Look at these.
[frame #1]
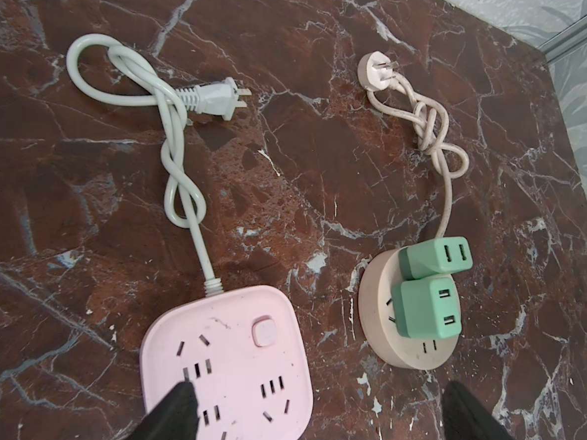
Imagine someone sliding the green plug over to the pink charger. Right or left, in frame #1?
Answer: Left
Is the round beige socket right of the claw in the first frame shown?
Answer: Yep
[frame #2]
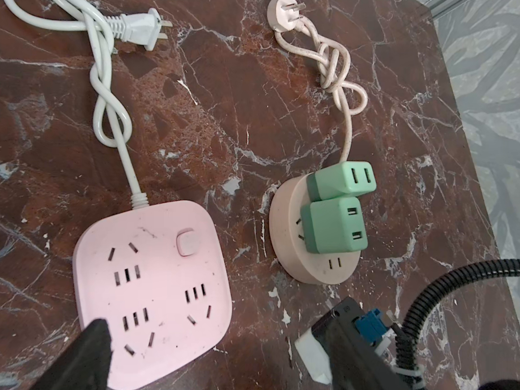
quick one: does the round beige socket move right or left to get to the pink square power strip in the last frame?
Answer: Left
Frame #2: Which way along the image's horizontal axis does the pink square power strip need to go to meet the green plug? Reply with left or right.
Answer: Right
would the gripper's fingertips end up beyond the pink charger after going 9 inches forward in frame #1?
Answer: Yep
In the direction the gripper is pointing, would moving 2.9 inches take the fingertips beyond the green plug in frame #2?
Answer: Nope
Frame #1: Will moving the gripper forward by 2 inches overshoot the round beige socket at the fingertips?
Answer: Nope
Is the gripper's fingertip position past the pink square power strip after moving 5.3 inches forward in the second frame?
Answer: Yep
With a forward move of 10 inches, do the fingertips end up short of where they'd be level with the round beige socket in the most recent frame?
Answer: Nope
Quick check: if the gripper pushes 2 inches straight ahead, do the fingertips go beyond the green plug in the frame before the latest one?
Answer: Nope
